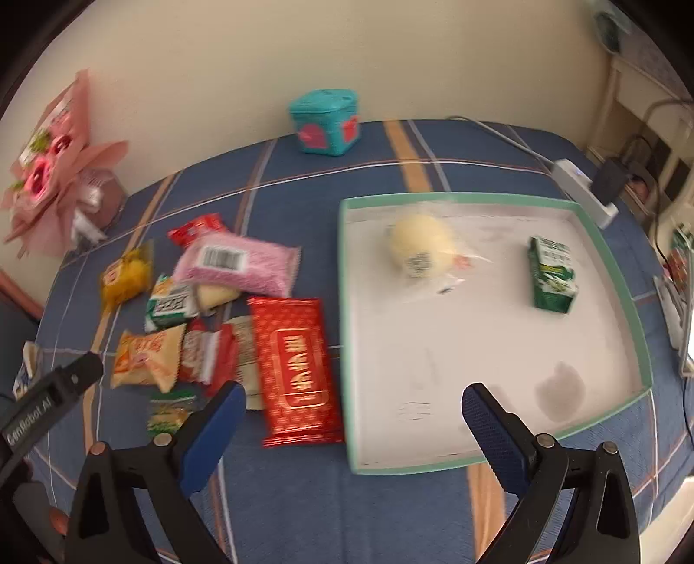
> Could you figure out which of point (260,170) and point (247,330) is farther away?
Point (260,170).
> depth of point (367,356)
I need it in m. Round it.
Its depth is about 0.20m.
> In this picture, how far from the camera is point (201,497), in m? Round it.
Point (201,497) sits about 0.15m away.
